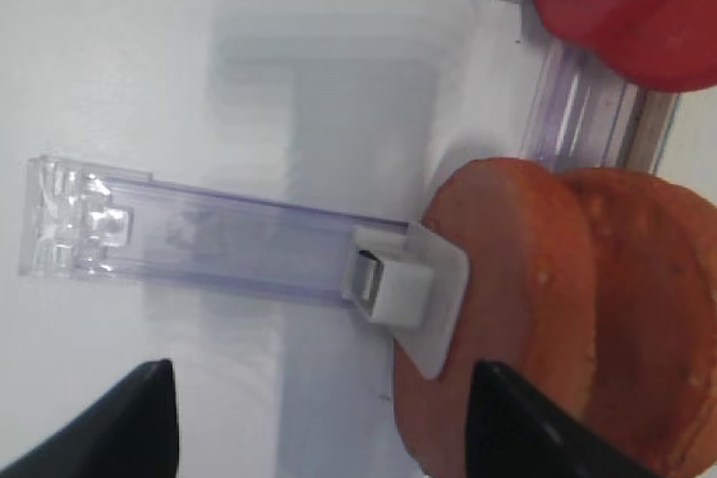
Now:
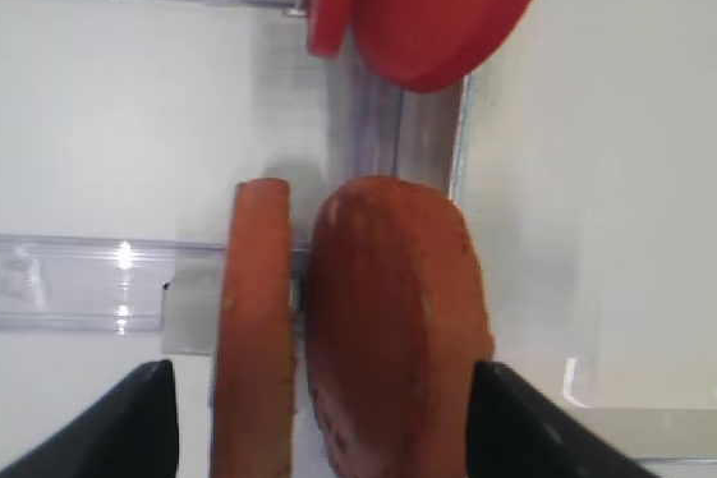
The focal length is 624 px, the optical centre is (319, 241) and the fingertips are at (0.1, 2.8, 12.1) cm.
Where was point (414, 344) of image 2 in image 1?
[692, 336]
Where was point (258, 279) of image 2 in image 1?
[570, 256]
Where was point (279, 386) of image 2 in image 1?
[584, 364]
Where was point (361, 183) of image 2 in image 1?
[601, 174]
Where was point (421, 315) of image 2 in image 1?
[711, 308]
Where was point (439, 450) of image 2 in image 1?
[705, 437]
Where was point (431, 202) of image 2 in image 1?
[694, 199]
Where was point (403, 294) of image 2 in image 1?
[680, 286]
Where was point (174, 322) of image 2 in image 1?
[388, 294]
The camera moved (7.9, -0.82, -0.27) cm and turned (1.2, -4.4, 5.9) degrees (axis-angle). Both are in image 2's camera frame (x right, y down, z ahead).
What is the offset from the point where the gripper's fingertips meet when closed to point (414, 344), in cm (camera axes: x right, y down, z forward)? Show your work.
Match in image 1: (692, 336)
Lens distortion: small
With the camera's turn undone = (692, 336) rotated by (-1.2, 4.4, -5.9) degrees = (771, 311)
Disparity in x = 771 - 414 = 357 px
Pixels from centre = 771 - 319 = 452 px
Depth = (focal length · move right - pixels from centre · move ahead) / disparity = (624 · 7.9 - 452 · (-0.27)) / 357 = (4929.6 - (-122.04)) / 357 = 5051.64 / 357 = 14.2 cm
Right of the camera = (x - centre x) · depth / focal length = (414 - 319) · 14.2 / 624 = 2.2 cm
Down from the camera = (y - centre y) · depth / focal length = (344 - 241) · 14.2 / 624 = 2.3 cm
From the fingertips = (right, down, depth) - fingertips = (2.2, 2.3, 14.2) - (0.1, 2.8, 12.1) = (2.1, -0.5, 2.1) cm
Would closing now pinch that exact spot? no
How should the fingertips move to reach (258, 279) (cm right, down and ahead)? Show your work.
Match in image 1: (570, 256)
Lens distortion: small
With the camera's turn undone = (570, 256) rotated by (-1.2, 4.4, -5.9) degrees = (628, 240)
Disparity in x = 628 - 258 = 370 px
Pixels from centre = 628 - 319 = 309 px
Depth = (focal length · move right - pixels from centre · move ahead) / disparity = (624 · 7.9 - 309 · (-0.27)) / 370 = (4929.6 - (-83.43)) / 370 = 5013.03 / 370 = 13.5 cm
Right of the camera = (x - centre x) · depth / focal length = (258 - 319) · 13.5 / 624 = -1.3 cm
Down from the camera = (y - centre y) · depth / focal length = (279 - 241) · 13.5 / 624 = 0.8 cm
From the fingertips = (right, down, depth) - fingertips = (-1.3, 0.8, 13.5) - (0.1, 2.8, 12.1) = (-1.4, -2.0, 1.4) cm
Would closing now pinch that exact spot? no
